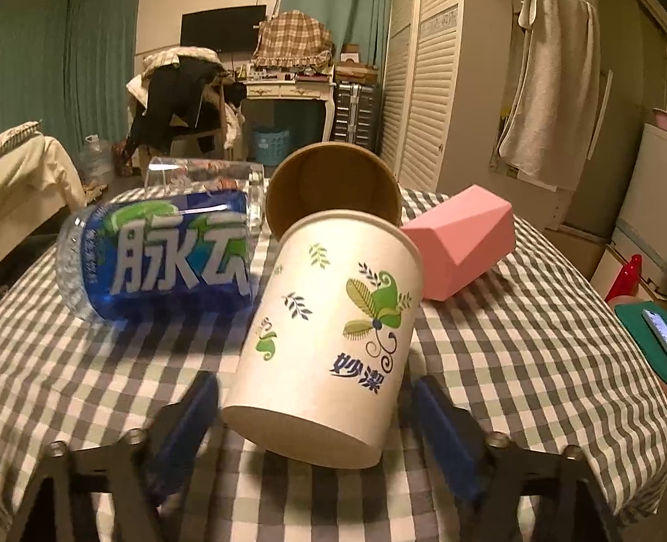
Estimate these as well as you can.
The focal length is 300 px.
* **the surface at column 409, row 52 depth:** 134.5 cm
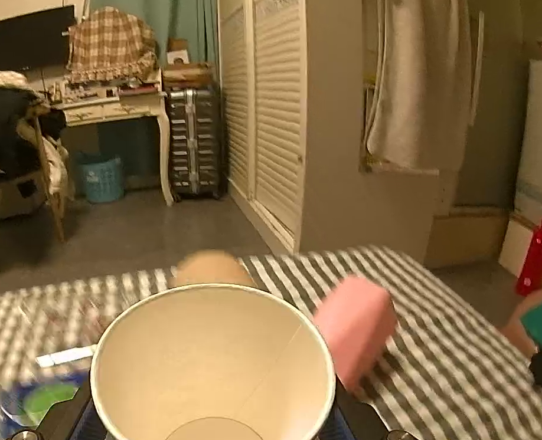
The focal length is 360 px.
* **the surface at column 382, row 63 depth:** 109.5 cm
